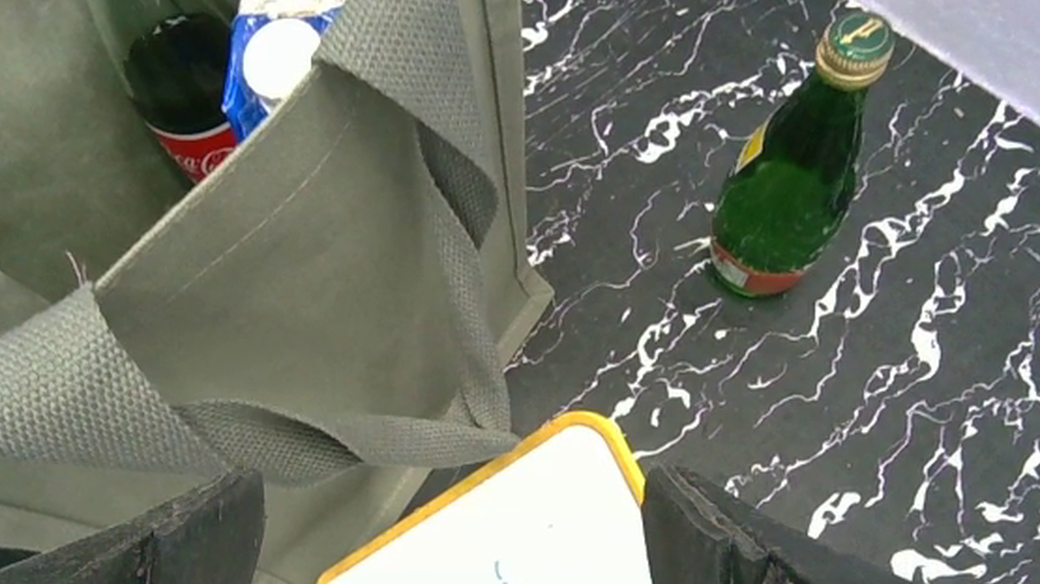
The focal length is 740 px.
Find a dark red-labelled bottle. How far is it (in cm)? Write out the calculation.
Location: (169, 51)
Edges: (118, 65), (218, 18)
Apparent span = √((218 - 118)² + (65 - 18)²) = 110 px
Real span ≈ 5.0 cm
Distance from the camera = focal length · real span / apparent span = 740 · 5.0 / 110 = 33.6 cm
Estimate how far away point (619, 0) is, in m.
0.54
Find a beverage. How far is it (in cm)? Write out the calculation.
Location: (789, 184)
Edges: (757, 129), (855, 181)
Apparent span = √((855 - 757)² + (181 - 129)²) = 111 px
Real span ≈ 5.4 cm
Distance from the camera = focal length · real span / apparent span = 740 · 5.4 / 111 = 36.0 cm
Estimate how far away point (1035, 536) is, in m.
0.40
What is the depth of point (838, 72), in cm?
29.9
